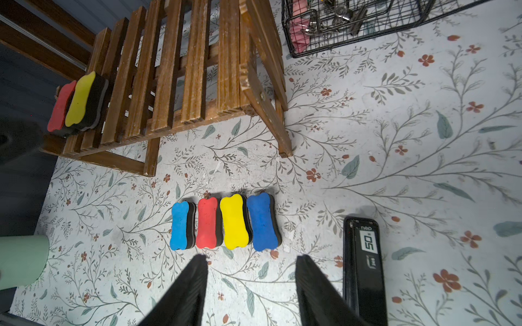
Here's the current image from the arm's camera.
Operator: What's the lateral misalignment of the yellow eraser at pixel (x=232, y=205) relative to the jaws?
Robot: 32 mm to the left.
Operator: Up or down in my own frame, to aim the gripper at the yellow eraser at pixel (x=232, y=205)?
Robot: Down.
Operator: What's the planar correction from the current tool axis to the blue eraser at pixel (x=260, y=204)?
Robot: 8 mm to the right / 81 mm down.
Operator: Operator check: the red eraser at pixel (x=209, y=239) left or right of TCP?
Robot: Left.
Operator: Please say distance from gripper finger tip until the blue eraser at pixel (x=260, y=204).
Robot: 166 mm.
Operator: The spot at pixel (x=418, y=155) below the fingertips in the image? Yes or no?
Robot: No.
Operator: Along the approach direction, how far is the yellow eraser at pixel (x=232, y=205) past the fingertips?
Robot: 158 mm.
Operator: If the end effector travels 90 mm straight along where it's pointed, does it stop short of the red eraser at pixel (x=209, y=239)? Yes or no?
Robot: Yes.
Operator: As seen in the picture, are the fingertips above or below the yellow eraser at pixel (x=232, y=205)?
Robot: Below.
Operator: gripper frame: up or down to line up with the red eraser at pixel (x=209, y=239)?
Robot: Down.
